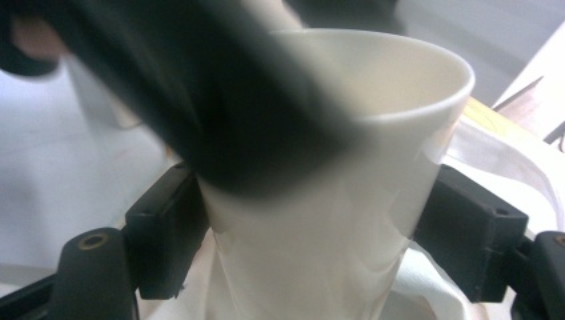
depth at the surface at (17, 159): 23.1 centimetres
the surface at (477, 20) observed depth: 139.1 centimetres
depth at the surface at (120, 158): 24.7 centimetres
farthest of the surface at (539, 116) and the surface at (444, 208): the surface at (539, 116)
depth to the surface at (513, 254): 6.6 centimetres
